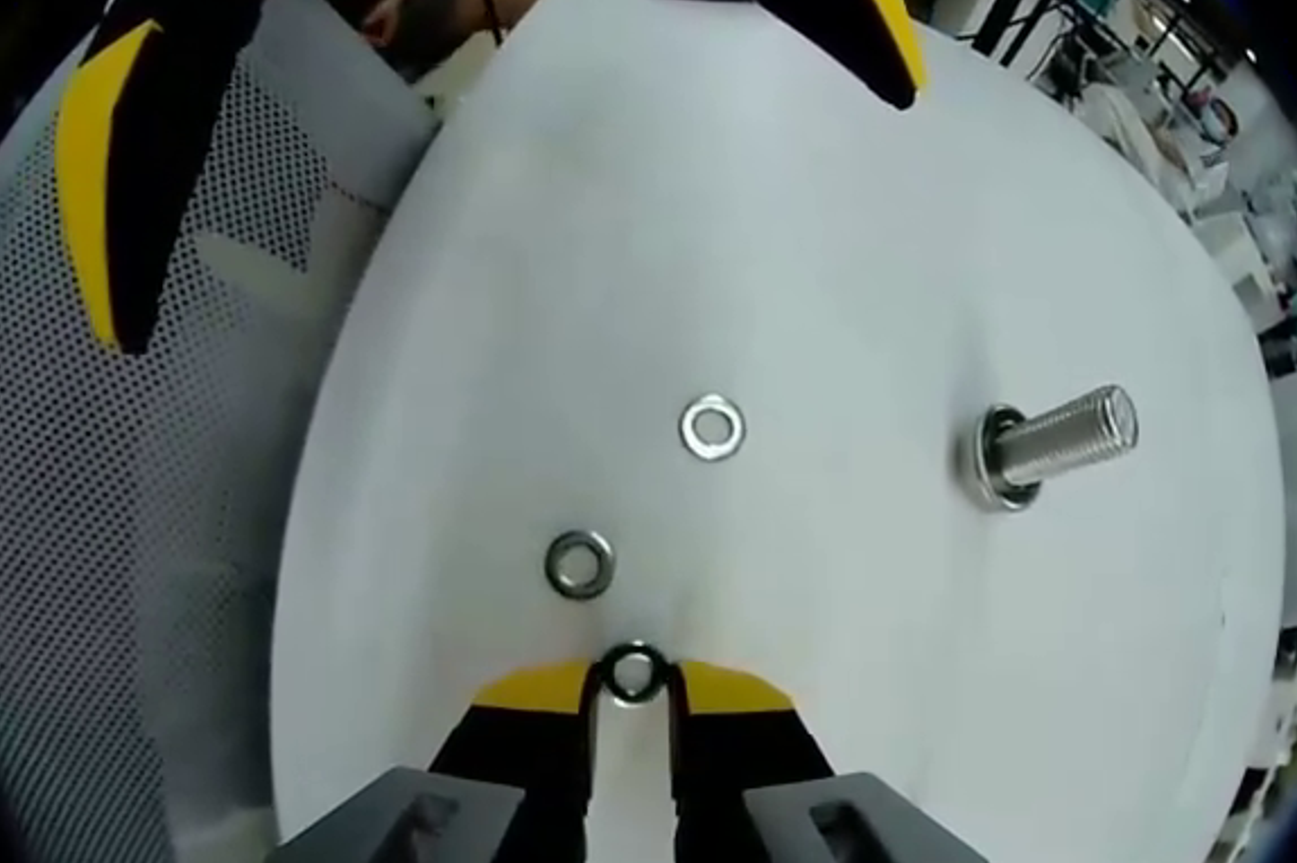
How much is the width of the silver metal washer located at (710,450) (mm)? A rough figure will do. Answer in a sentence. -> Measured across, the silver metal washer located at (710,450) comes to 19mm.
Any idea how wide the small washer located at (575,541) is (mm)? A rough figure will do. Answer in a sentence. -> The small washer located at (575,541) is approximately 19mm in width.
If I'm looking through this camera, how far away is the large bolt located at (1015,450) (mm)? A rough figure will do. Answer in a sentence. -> From where the picture was taken, the large bolt located at (1015,450) is about 109mm away.
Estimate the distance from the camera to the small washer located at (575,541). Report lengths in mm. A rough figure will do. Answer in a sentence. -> The scene depth at the small washer located at (575,541) is 131mm.
